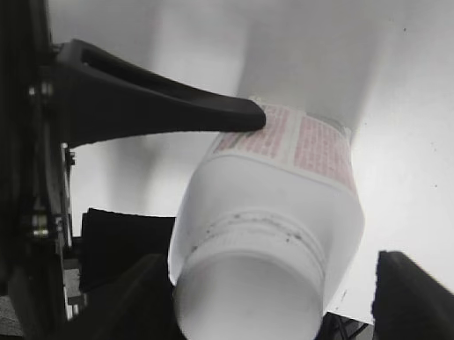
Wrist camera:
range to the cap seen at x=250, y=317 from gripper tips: 13mm.
